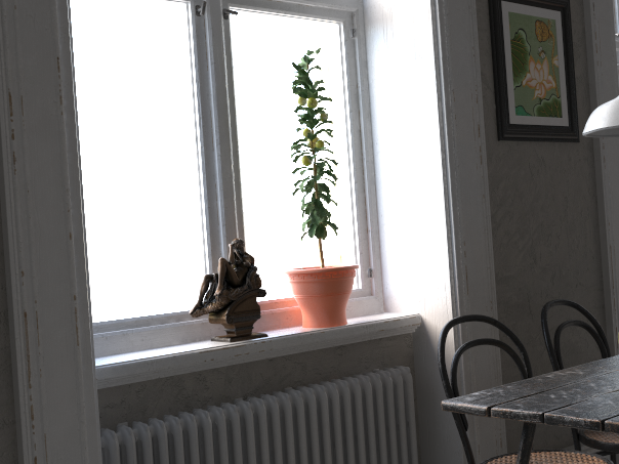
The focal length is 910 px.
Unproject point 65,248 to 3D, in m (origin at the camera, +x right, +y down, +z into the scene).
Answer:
(-0.61, 0.04, 2.36)

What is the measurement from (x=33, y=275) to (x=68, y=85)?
1.61 ft

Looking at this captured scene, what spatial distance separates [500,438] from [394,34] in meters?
1.57

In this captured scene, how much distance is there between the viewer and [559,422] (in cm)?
225

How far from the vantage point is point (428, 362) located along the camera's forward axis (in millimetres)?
3354

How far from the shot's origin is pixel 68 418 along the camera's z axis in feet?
7.71

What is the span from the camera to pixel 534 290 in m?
3.54

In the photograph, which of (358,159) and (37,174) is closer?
(37,174)

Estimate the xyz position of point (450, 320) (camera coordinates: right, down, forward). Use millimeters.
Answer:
(476, 298, 3037)

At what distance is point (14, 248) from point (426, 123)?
159 cm

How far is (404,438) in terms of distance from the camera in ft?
10.6

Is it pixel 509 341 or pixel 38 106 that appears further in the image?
pixel 509 341

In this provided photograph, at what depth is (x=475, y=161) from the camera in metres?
3.31

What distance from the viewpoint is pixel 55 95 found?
2.37 meters

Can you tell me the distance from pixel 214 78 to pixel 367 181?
75 cm

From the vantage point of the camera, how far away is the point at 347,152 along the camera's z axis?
3540 mm

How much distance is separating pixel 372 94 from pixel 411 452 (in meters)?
1.36

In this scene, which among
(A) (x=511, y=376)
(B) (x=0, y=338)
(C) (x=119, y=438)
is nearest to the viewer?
(B) (x=0, y=338)

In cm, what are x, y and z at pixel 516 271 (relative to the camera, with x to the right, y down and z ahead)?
(80, 16, 348)

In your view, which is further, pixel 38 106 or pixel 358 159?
pixel 358 159

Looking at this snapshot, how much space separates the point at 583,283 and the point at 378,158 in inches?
41.1

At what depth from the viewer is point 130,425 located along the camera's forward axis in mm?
2715

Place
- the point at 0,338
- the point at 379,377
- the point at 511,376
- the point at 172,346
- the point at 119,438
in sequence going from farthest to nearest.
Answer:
the point at 511,376
the point at 379,377
the point at 172,346
the point at 119,438
the point at 0,338
